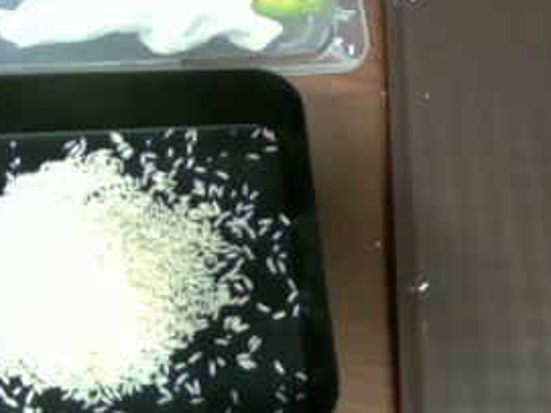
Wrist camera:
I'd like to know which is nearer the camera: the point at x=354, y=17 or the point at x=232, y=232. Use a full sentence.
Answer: Of the point at x=354, y=17 and the point at x=232, y=232, the camera is closer to the point at x=232, y=232.
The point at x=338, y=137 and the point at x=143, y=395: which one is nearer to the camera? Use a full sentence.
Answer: Of the two, the point at x=338, y=137 and the point at x=143, y=395, the one nearest the camera is the point at x=143, y=395.
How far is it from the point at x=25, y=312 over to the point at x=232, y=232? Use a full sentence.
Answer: A string stretched from the point at x=25, y=312 to the point at x=232, y=232 would measure 103 millimeters.
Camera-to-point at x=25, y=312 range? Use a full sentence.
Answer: The estimated depth of the point at x=25, y=312 from the camera is 332 millimeters.
